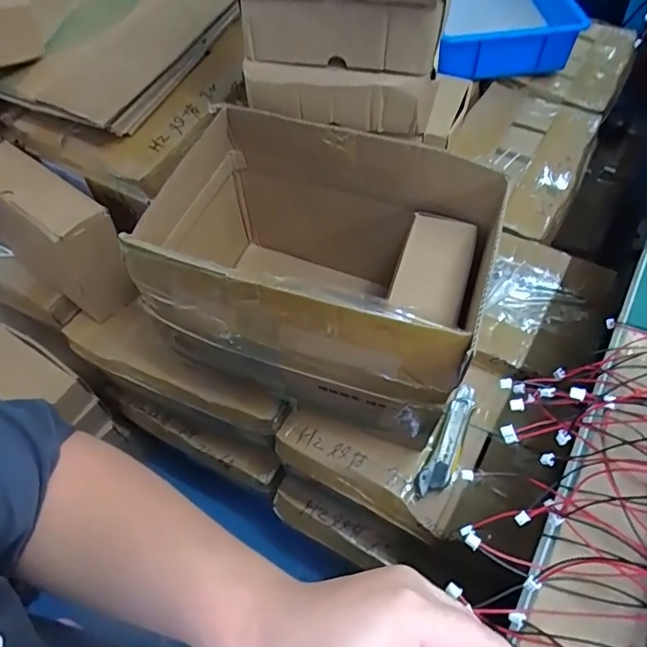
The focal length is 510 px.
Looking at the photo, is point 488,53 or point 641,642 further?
point 488,53

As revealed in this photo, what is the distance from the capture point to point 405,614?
0.23 metres

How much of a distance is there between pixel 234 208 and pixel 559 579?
1.949 ft

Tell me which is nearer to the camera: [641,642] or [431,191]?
[641,642]

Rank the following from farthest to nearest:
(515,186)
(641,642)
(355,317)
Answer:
(515,186)
(355,317)
(641,642)

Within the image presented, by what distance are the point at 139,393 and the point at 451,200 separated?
60.0 cm

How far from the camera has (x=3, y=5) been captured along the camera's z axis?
595 mm

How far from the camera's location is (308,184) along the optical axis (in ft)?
2.21

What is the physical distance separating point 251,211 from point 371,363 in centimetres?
37.8

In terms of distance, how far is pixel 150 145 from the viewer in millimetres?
655

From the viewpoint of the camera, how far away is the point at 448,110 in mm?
800

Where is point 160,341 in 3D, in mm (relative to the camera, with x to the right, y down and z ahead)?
(-241, 27, 752)

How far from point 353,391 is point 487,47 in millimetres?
750

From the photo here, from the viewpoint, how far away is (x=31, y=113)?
66.2 cm

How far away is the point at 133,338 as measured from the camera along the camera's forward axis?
75.7 cm

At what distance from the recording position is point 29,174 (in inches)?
25.93

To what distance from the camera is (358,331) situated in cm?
45.3

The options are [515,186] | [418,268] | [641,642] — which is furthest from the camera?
[515,186]

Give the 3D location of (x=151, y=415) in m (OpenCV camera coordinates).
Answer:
(-0.294, 0.158, 0.872)

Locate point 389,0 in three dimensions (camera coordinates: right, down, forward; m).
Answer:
(0.063, -0.310, 0.489)

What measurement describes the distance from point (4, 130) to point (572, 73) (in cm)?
106.1

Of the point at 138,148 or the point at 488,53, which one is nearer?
the point at 138,148

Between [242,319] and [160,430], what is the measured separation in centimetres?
48.5
